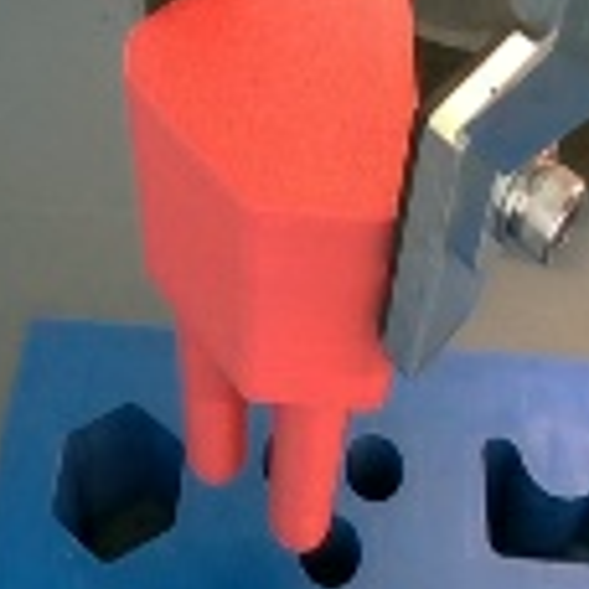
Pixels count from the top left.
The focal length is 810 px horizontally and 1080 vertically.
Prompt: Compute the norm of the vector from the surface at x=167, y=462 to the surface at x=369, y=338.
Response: ~0.153 meters

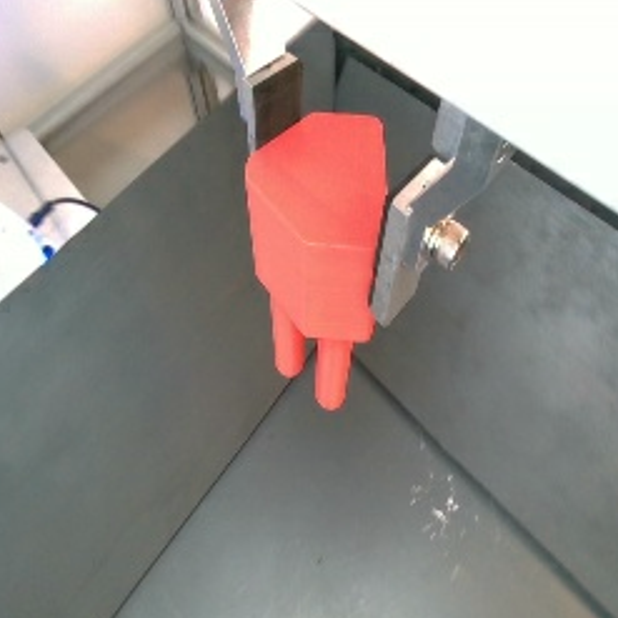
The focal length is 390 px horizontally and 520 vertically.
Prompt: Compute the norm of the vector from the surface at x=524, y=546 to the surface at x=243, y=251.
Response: ~0.330 meters

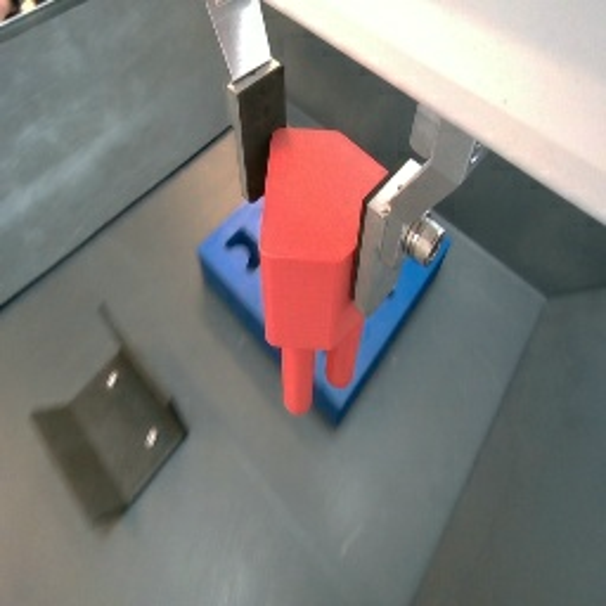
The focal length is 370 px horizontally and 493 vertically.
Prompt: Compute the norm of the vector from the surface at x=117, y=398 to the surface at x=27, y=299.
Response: ~0.183 meters

